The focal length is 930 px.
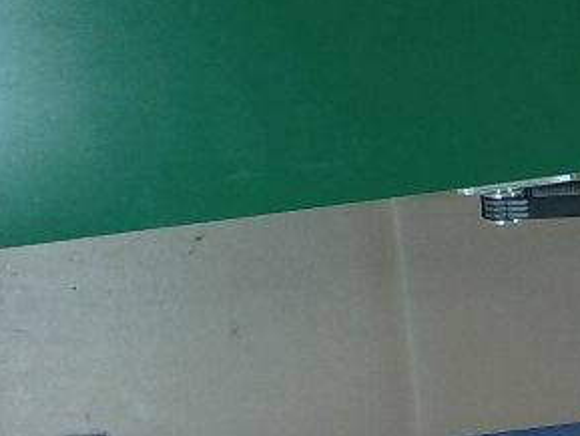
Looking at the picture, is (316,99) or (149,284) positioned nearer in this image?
(316,99)

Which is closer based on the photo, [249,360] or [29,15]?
[29,15]

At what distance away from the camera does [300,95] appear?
0.370 metres

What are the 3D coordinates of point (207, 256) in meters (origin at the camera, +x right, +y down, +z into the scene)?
(-0.041, 0.019, 0.469)

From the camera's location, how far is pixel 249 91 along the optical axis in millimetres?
370

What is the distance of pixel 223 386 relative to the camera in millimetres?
491

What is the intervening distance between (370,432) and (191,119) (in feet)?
0.692

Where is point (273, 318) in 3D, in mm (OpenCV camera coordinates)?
(-8, 50, 479)

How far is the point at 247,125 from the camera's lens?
37.4cm

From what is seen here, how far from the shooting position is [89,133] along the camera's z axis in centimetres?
37.7

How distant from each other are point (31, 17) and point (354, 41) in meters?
0.128

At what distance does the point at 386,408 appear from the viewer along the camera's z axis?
1.617ft

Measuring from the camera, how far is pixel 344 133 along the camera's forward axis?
374mm

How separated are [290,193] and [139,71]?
0.078 m

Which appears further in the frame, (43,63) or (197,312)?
(197,312)

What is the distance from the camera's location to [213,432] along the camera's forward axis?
499 mm

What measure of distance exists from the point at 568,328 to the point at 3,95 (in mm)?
297

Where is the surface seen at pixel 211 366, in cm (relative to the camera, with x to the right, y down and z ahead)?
(-4.0, 7.5, 48.8)

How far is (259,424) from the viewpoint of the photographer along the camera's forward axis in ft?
1.630

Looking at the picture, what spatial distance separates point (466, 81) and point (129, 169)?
14.1 cm

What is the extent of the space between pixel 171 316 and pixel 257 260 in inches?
2.08
